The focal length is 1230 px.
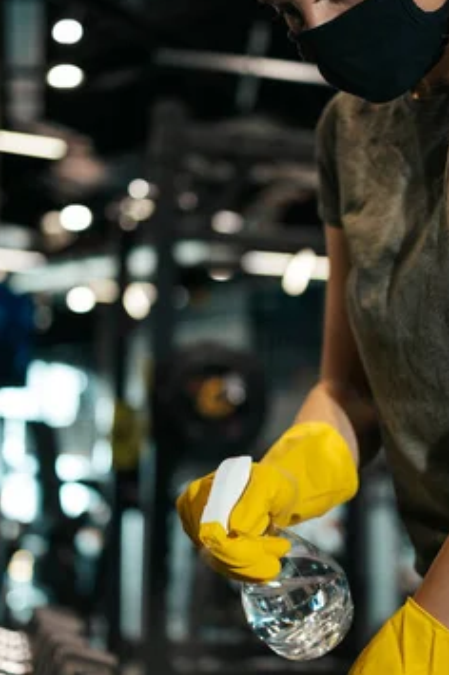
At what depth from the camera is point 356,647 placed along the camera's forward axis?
18.9 feet

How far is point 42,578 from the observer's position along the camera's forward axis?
8.23m

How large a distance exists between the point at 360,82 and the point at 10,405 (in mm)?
15973

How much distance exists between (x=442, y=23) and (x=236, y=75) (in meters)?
6.94

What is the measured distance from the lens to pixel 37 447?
832 centimetres

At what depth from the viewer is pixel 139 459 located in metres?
6.39

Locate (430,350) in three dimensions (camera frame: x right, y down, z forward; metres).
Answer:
(0.20, 0.01, 1.19)

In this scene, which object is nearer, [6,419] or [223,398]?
[223,398]

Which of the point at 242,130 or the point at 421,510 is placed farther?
the point at 242,130

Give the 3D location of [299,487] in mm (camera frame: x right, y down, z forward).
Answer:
(80, 160, 1311)

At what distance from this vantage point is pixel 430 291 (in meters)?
1.19

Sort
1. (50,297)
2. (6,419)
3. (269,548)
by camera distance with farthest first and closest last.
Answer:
(50,297) → (6,419) → (269,548)

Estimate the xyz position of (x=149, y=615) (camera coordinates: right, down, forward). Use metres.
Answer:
(-0.35, 1.28, 5.70)

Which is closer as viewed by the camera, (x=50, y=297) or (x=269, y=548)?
(x=269, y=548)

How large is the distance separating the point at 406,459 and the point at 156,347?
15.5 ft

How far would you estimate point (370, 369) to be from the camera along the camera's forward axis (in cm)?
130

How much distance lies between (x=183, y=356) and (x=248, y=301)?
8.03 meters

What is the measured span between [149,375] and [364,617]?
1.65m

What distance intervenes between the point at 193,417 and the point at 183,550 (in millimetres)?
3907

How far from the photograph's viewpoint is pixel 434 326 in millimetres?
1186

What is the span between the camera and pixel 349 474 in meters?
1.37

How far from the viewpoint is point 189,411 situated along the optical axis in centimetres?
580

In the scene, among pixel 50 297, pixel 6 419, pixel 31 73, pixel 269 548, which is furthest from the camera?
pixel 50 297
